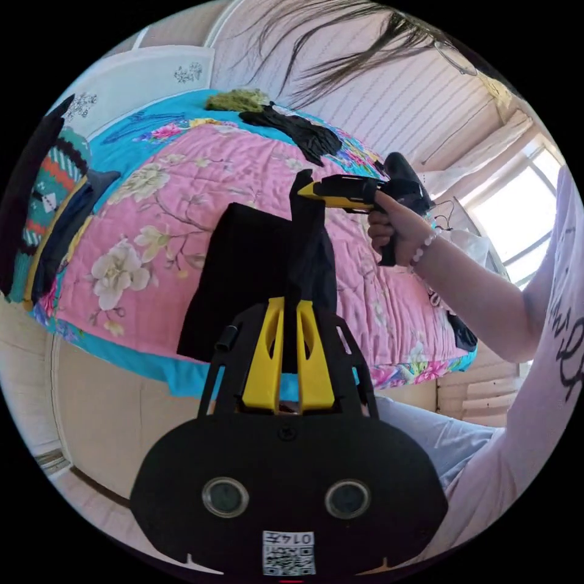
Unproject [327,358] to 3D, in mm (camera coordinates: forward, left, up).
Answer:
(77, -17, -31)

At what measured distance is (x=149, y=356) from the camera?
234 millimetres

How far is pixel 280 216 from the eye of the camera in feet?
1.407

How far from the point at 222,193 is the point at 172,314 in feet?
1.035

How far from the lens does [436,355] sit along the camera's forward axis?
520 millimetres

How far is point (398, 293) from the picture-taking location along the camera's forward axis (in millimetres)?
520

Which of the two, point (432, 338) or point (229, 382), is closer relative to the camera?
point (229, 382)

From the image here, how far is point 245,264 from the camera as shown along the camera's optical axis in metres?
0.327

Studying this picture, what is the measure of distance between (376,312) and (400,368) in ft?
0.642

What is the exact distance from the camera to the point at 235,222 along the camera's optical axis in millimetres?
342

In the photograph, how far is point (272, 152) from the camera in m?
0.561

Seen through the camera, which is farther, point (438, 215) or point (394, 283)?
point (438, 215)

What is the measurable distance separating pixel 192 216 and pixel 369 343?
0.514 metres

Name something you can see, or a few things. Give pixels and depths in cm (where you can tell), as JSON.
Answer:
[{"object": "pink floral quilt", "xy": [182, 182], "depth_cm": 35.1}, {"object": "black short sleeve shirt", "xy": [255, 267], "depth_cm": 33.4}, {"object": "loose black garment", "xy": [298, 130]}]

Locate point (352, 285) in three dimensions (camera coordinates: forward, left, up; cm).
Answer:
(44.3, -16.2, 1.8)

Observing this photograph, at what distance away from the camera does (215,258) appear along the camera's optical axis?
1.016 feet

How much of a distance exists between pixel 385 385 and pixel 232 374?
0.506 m

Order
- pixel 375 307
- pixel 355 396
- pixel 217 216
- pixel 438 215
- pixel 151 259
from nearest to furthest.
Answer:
pixel 355 396 → pixel 151 259 → pixel 217 216 → pixel 375 307 → pixel 438 215
